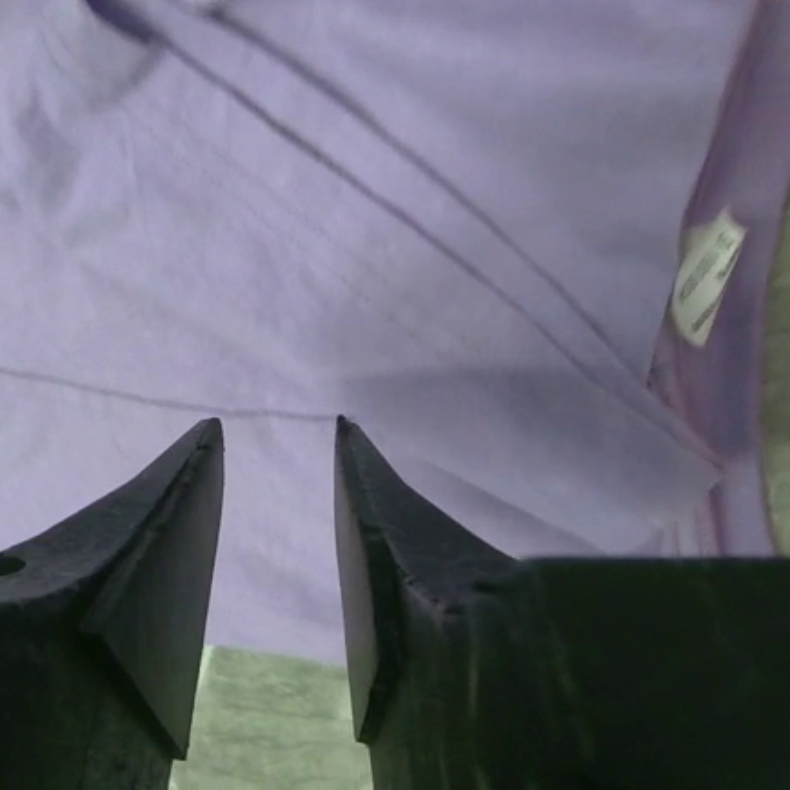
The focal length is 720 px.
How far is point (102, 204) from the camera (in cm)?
20.3
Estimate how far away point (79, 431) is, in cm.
23.2
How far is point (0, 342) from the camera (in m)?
0.23
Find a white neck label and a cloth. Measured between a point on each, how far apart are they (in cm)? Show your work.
White neck label: pixel (705, 276), depth ≈ 15.6 cm
Cloth: pixel (249, 191), depth ≈ 18.6 cm
Offset in the image plane ≈ 10.6 cm
Depth offset = 18.6 − 15.6 = 3.0 cm
Total distance = √(offset in the image plane² + depth offset²) = √(10.6² + 3.0²) = 11.0 cm
